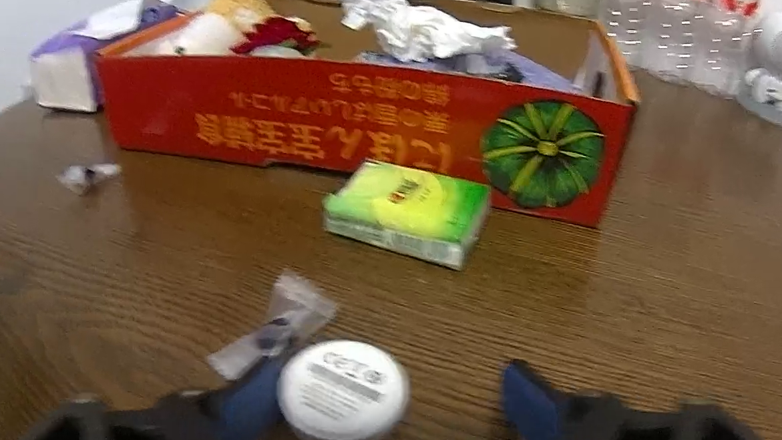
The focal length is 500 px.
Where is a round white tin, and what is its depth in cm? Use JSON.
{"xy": [344, 392], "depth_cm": 15.3}
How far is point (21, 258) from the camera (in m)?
0.217
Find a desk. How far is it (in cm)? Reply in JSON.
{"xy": [692, 277], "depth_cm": 21.6}
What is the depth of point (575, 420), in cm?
8.6
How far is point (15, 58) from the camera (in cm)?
100.2
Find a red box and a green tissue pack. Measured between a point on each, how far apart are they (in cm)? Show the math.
Red box: at (364, 127), depth ≈ 24.9 cm
Green tissue pack: at (408, 213), depth ≈ 21.6 cm
Difference across the image ≈ 5.2 cm
Depth difference = 24.9 − 21.6 = 3.3 cm
Straight-line distance = √(difference across the image² + depth difference²) = √(5.2² + 3.3²) = 6.2 cm
